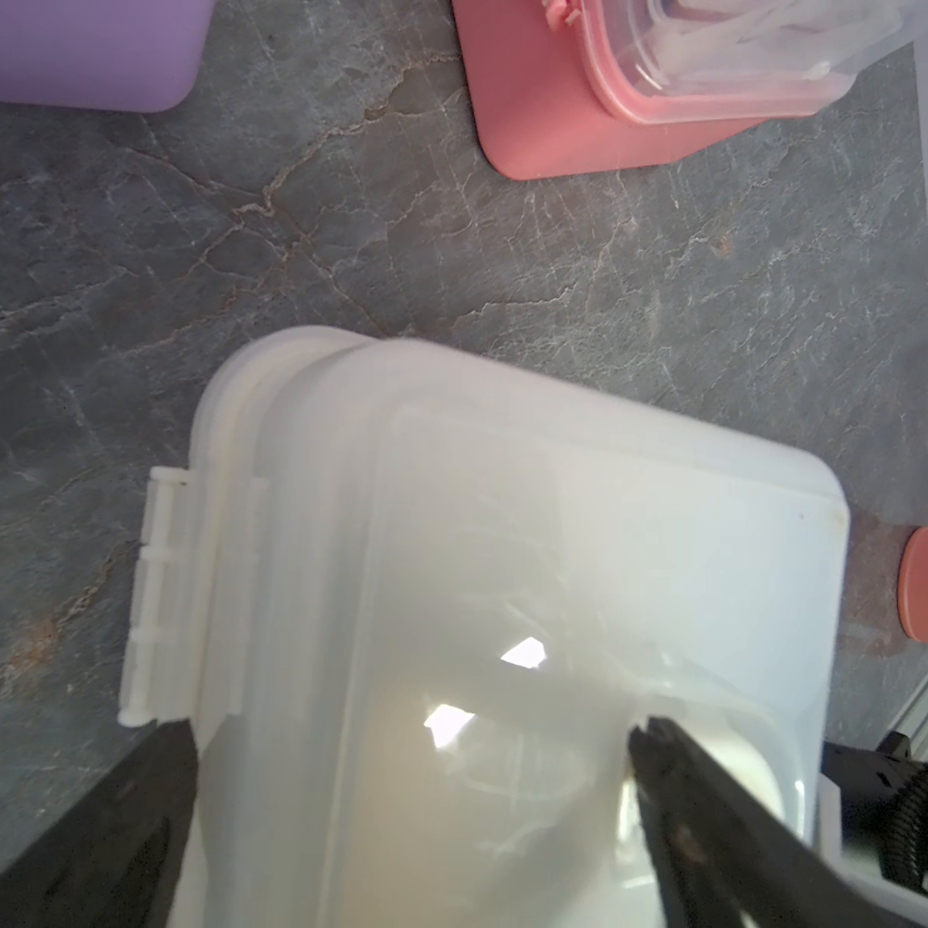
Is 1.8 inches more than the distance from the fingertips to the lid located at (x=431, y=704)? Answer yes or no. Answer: Yes.
